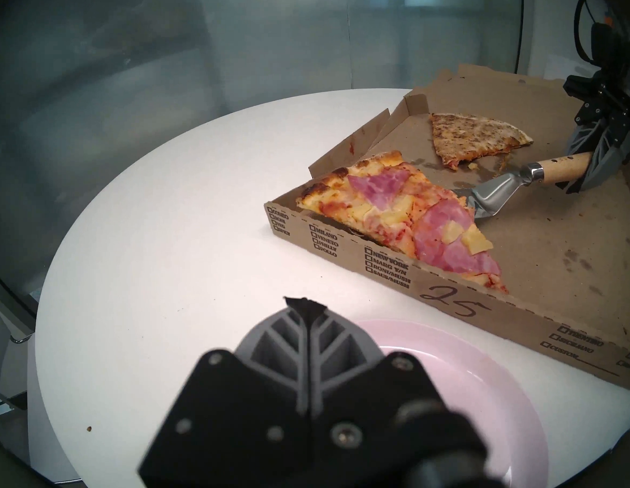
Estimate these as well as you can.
**Question:** What's the spatial distance between the pizza slice near 414,214 and the pale pink plate near 470,382?
**Answer:** 0.131m

**Question:** Where along the depth axis is the pale pink plate near 470,382, counting from the camera?
**Answer:** 0.164m

**Question:** Relative to the camera, is pixel 145,353 nearer than pixel 253,379?
**Answer:** Nope

**Question:** Guess how far the pizza slice near 414,214 is from the lens.
**Answer:** 0.215m

**Question:** Find the distance between pixel 140,126 and the camera.
**Answer:** 0.649m

**Question:** Measure pixel 140,126 to pixel 491,37, straight line.
**Answer:** 1.662m

